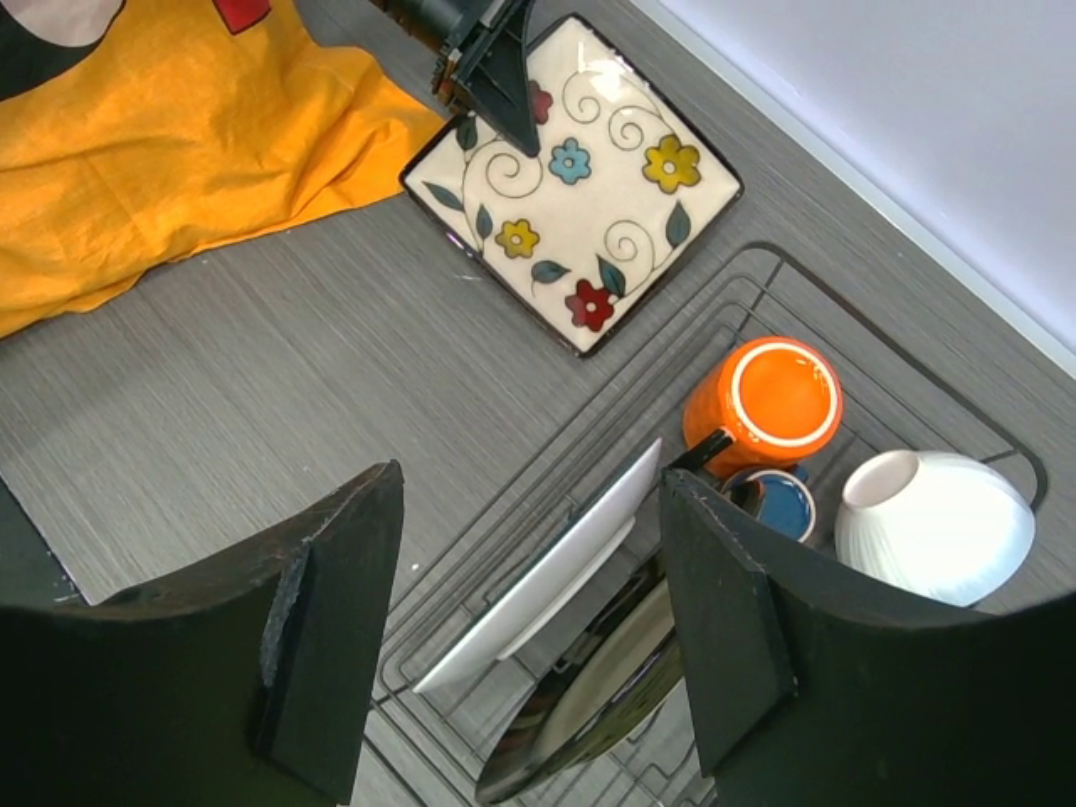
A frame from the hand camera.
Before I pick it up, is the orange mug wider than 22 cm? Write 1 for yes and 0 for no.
0
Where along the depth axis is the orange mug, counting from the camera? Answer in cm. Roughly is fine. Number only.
42
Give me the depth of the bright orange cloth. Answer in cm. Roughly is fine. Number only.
47
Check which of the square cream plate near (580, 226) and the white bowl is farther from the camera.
square cream plate
